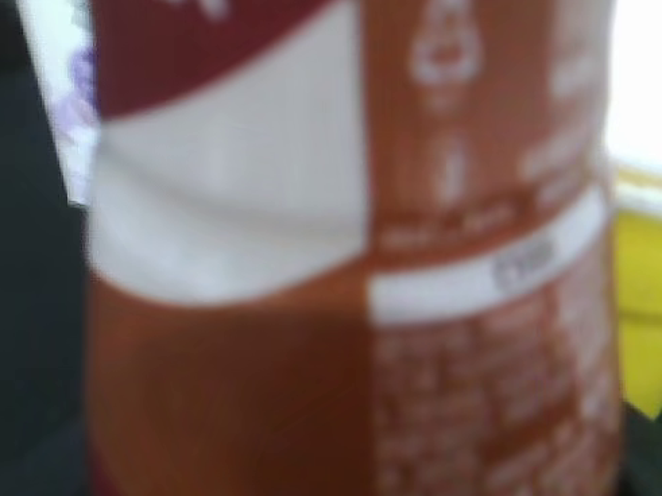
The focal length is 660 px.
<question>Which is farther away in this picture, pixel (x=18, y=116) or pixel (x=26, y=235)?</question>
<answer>Pixel (x=18, y=116) lies farther out.</answer>
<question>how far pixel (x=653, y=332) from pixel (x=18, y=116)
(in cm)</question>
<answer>Approximately 20.6cm.</answer>
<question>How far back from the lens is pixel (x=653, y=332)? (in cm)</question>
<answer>Depth: 11.7cm.</answer>
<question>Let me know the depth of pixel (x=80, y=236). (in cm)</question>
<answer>Maybe 18.6cm.</answer>
